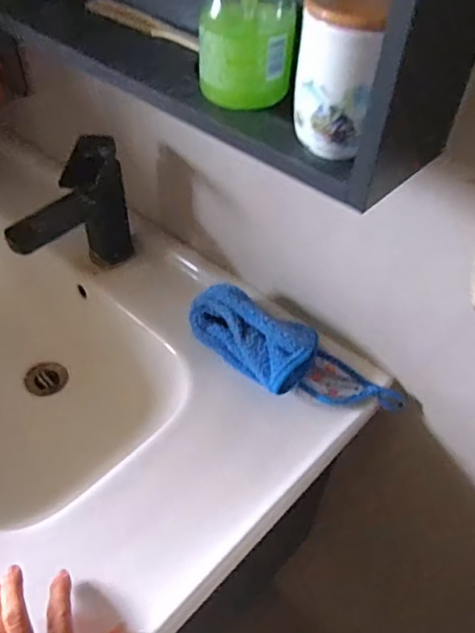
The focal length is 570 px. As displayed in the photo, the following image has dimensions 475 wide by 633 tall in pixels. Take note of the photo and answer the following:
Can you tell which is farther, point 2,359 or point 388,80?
point 2,359

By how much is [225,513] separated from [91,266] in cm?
39.3

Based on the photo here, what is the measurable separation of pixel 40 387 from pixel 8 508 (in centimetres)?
16.7

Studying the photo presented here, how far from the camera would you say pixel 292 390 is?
2.011 feet

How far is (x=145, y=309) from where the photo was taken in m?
0.701

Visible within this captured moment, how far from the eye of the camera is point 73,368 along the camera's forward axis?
80.6cm

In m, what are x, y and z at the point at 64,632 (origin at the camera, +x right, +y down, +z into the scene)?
(-0.132, 0.242, 0.423)

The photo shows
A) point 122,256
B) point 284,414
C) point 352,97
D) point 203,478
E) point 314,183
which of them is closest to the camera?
point 352,97

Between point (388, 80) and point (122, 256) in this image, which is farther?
point (122, 256)

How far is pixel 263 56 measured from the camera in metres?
0.427

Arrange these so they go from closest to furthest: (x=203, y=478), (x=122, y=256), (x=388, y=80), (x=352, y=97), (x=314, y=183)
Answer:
(x=388, y=80), (x=352, y=97), (x=314, y=183), (x=203, y=478), (x=122, y=256)

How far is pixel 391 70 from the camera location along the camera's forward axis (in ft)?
1.061

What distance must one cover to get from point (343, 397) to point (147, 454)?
0.219 m

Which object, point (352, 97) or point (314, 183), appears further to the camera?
point (314, 183)

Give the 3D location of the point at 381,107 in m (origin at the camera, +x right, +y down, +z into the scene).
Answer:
(0.085, -0.123, 0.340)

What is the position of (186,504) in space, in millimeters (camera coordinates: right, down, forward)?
(-48, 175, 520)

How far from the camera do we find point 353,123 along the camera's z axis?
0.373 m

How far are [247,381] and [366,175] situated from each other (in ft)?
0.997

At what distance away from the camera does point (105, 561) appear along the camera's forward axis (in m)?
0.491

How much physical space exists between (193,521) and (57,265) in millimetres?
415

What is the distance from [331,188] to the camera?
1.306 feet

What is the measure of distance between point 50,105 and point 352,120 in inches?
24.59

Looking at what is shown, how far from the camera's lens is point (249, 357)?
24.60 inches
